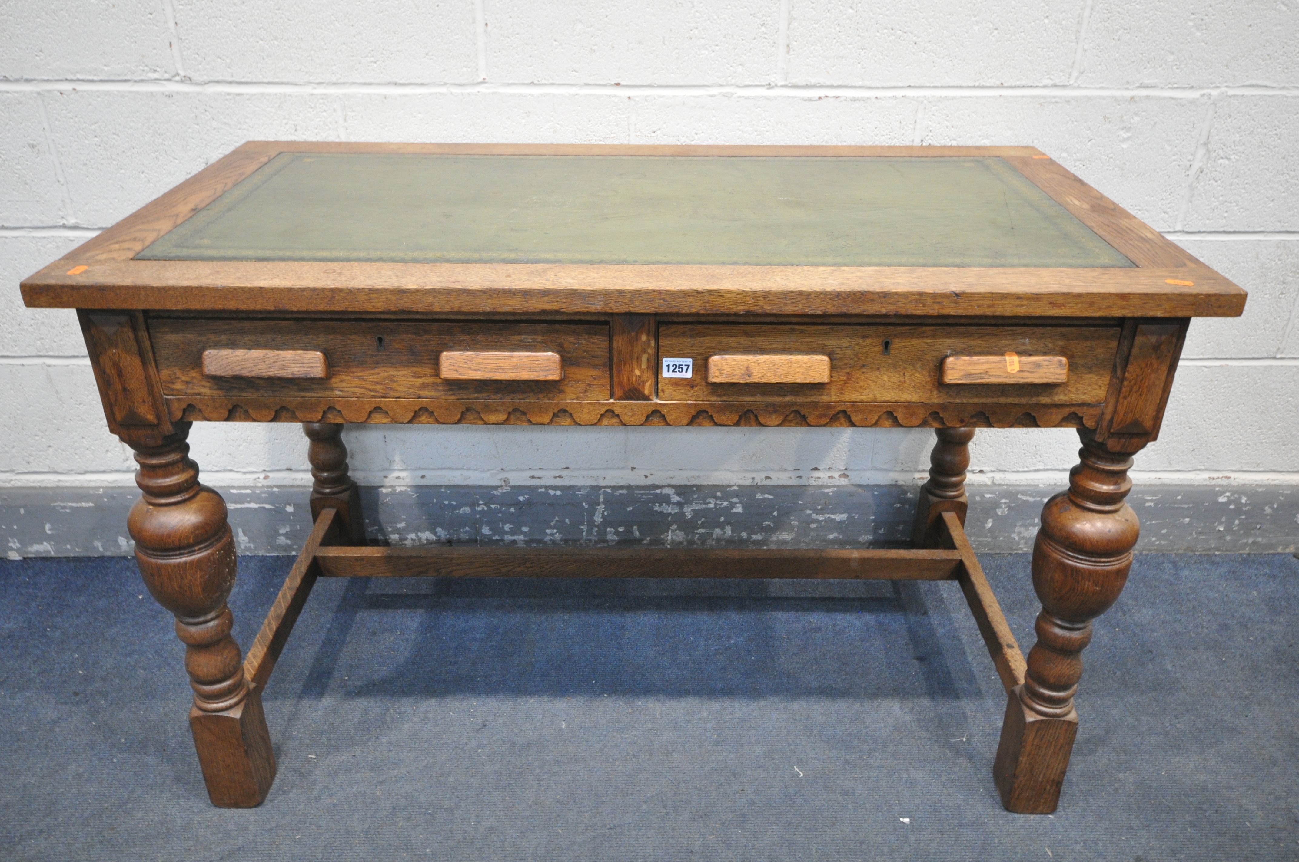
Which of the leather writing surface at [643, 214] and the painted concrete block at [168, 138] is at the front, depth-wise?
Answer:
The leather writing surface is in front.
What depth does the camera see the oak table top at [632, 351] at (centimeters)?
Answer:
The depth is 130.6 centimeters.
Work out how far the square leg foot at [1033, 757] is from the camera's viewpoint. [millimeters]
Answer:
It's about 1527 millimeters away.
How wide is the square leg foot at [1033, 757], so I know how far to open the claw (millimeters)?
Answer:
Just about 87 millimeters.
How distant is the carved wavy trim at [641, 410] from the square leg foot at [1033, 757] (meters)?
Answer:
Best guess: 0.655 meters.
